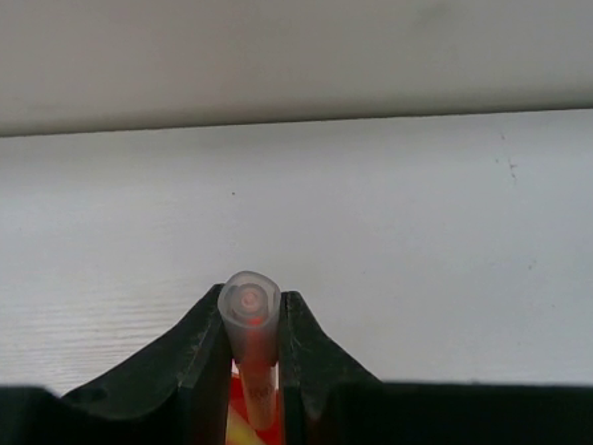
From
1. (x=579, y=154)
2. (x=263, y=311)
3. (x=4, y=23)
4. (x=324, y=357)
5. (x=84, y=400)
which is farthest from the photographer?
(x=579, y=154)

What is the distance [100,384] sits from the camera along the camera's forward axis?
7.8 centimetres

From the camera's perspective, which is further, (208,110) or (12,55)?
(208,110)

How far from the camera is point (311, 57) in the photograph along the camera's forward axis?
29.0 cm

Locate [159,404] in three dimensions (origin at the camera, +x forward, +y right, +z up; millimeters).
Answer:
(66, -18, -24)

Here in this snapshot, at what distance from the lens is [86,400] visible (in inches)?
2.67

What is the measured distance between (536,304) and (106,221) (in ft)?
0.877

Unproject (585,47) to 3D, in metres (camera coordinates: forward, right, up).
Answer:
(0.318, 0.172, 0.104)

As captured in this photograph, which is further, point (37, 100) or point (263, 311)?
point (37, 100)

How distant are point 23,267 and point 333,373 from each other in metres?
0.264

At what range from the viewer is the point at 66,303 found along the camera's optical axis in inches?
11.30

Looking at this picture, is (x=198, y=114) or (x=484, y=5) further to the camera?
(x=198, y=114)

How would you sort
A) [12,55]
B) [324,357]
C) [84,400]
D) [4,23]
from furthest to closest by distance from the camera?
[12,55] > [4,23] > [324,357] > [84,400]

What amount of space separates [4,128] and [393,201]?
247 millimetres

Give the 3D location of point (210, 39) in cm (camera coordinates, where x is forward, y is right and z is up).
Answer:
(26.4, -4.4, 9.3)

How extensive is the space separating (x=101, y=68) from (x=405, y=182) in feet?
0.641

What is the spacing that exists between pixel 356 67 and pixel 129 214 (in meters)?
0.160

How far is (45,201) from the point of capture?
0.307 m

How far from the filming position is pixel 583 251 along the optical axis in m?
0.339

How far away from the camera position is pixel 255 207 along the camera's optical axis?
323mm

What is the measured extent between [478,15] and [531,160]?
125mm

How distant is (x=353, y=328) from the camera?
0.994 ft

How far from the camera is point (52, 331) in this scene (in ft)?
0.921
